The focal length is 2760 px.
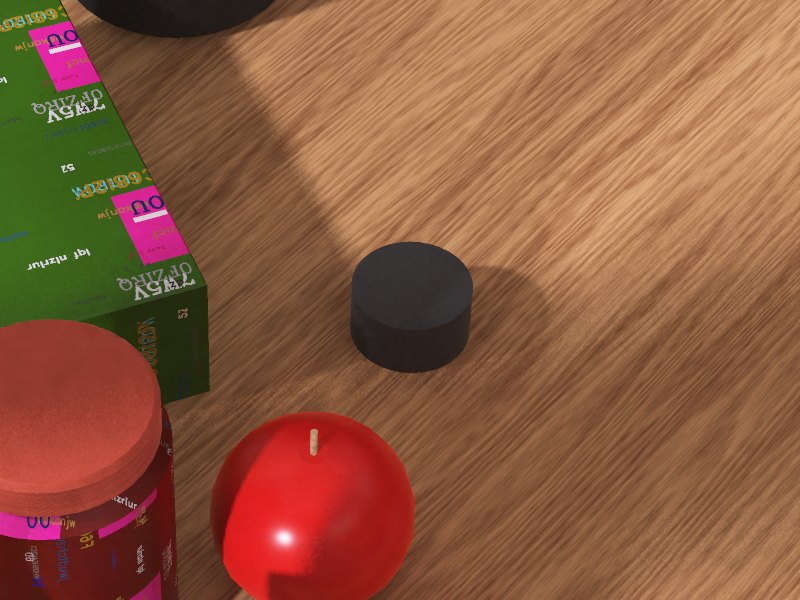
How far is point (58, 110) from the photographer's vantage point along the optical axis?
1.00 m

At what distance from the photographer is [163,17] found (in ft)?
3.63

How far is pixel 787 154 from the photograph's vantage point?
1.08m

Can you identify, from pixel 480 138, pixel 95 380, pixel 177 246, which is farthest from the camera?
pixel 480 138

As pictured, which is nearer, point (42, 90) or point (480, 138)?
point (42, 90)

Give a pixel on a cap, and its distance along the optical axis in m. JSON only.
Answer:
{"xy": [411, 307], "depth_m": 0.989}

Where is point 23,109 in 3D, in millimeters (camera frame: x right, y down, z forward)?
(-137, -69, 1004)

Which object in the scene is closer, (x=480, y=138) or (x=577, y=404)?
(x=577, y=404)

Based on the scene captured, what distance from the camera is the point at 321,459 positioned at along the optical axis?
34.97 inches

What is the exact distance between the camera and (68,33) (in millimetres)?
1033

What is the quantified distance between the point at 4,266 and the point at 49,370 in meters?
0.13

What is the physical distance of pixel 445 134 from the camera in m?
1.08

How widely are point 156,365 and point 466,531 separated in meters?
0.12

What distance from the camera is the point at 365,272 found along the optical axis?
3.281ft

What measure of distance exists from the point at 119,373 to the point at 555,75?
33.5cm

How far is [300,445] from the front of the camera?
0.89m

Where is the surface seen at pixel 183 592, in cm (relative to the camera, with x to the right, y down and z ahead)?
(-7.3, 9.8, 92.8)

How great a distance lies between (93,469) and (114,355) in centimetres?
4.5
